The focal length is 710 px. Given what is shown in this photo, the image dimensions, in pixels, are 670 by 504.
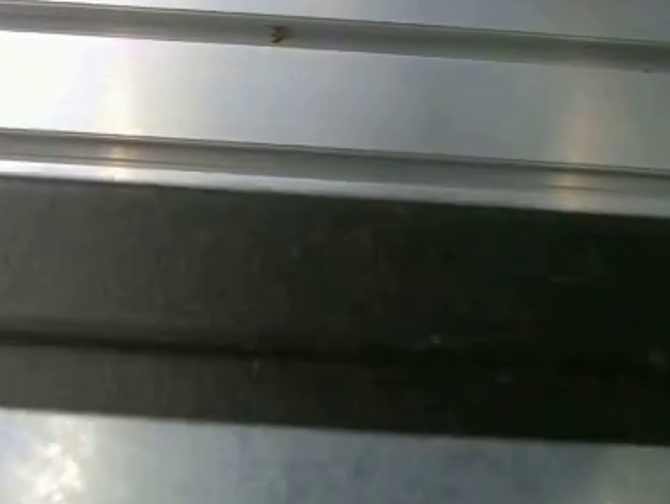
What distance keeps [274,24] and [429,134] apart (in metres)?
0.059

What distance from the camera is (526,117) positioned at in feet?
0.712

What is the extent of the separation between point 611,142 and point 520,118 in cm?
2.8

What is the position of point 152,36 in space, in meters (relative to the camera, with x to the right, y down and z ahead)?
(-0.057, -0.067, 0.216)

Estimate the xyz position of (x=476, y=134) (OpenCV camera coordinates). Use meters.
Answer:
(0.043, -0.035, 0.216)

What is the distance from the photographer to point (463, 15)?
0.712ft

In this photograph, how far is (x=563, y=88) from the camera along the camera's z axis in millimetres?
218

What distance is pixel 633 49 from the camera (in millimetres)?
221

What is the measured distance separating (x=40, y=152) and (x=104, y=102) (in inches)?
0.98

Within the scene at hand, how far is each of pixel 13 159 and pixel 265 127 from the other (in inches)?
3.02

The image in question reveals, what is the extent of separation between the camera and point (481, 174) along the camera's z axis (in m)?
0.218

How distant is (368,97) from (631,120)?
8.0 cm

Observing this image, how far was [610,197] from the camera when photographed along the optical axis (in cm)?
21.7

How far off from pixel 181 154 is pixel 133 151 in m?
0.015

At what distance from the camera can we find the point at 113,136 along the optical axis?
0.211 m

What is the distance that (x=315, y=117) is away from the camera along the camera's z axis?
21.5 centimetres

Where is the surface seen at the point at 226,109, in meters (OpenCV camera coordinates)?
(-0.033, -0.043, 0.214)

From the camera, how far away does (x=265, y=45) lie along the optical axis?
22.1cm
